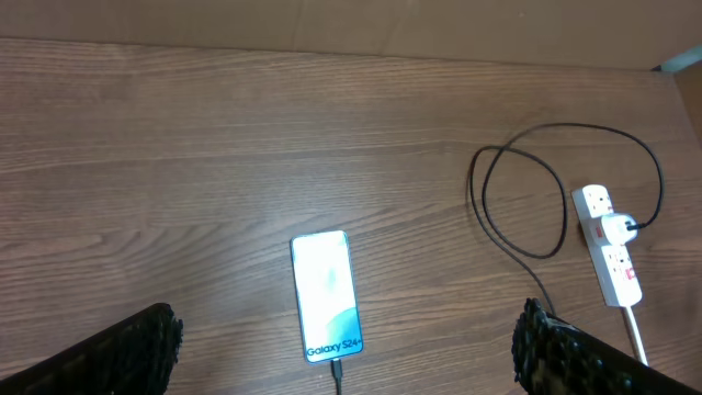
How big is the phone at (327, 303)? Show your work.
True size: about 15.9 cm
Endpoints: (318, 234), (335, 358)
Size in the image = sqrt((335 - 318)^2 + (358 - 234)^2) = 125 px
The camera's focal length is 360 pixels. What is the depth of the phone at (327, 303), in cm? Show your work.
Depth = focal length * true size / size in the image = 360 * 15.9 / 125 = 45.8 cm
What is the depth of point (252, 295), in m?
0.445
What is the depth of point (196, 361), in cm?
40.9
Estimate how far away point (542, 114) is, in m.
0.677
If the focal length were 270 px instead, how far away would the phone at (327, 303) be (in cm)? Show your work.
Depth = focal length * true size / size in the image = 270 * 15.9 / 125 = 34.3 cm
